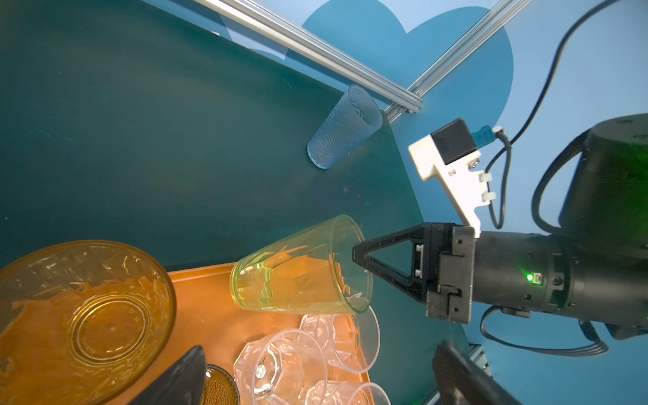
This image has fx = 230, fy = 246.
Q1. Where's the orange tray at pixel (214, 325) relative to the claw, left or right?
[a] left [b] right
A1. a

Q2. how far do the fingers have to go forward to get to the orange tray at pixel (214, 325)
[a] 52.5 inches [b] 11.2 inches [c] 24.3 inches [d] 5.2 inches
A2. d

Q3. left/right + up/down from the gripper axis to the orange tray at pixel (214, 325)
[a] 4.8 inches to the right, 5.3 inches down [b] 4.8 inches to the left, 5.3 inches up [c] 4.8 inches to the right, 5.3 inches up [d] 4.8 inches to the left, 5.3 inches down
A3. d

